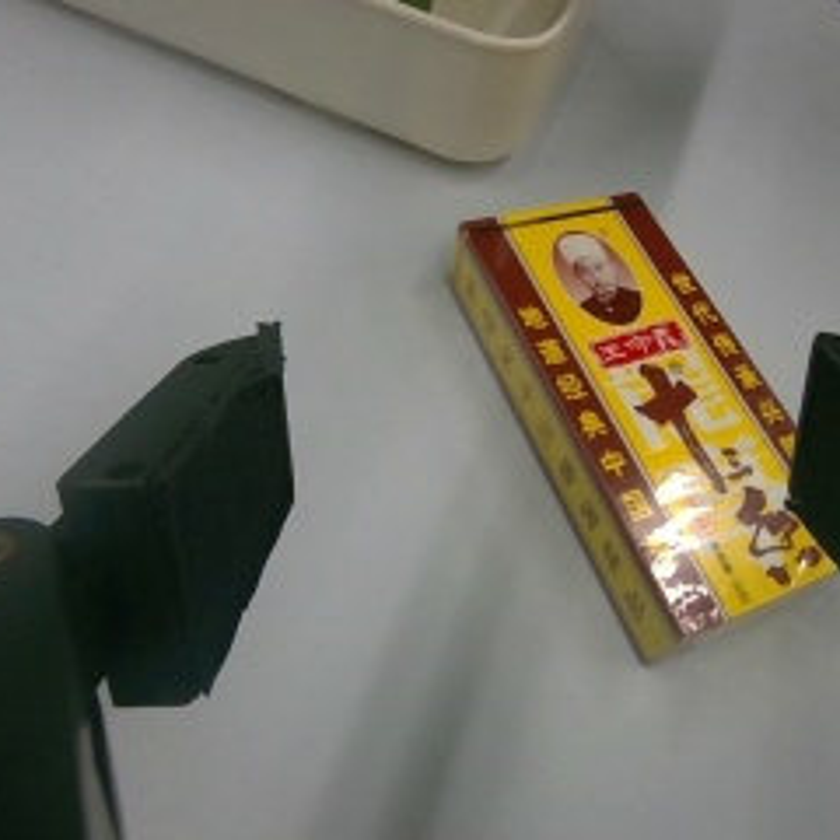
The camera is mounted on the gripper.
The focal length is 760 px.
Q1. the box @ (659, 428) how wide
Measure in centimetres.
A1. Close to 6cm.

